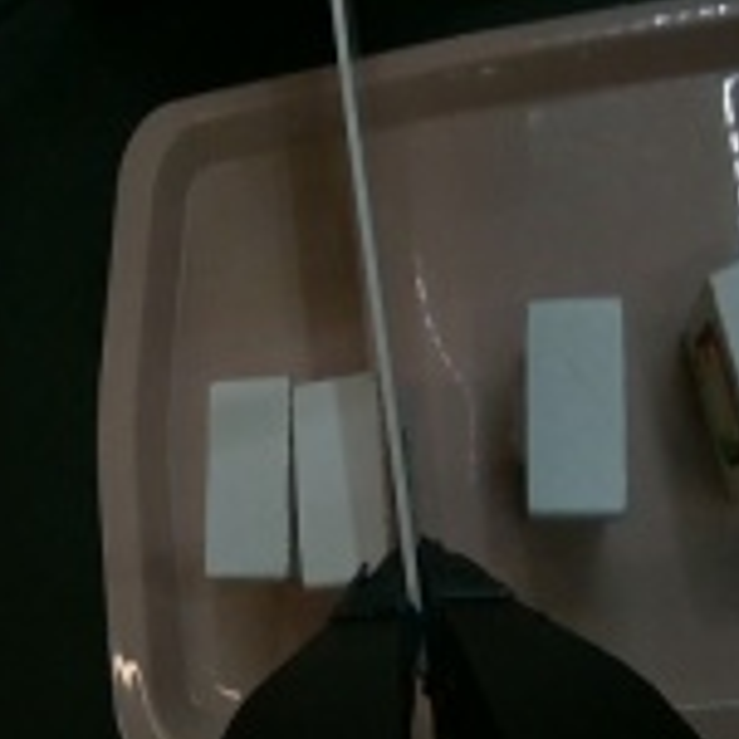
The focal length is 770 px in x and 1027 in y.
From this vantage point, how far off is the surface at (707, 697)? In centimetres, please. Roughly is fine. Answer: 19cm
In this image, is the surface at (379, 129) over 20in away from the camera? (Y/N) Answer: N
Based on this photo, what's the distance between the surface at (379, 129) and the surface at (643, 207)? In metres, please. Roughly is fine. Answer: 0.08m
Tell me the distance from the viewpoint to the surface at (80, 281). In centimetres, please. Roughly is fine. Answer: 26cm
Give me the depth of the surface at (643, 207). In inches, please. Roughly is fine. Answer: 8in
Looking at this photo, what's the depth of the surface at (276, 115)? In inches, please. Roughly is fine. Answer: 10in
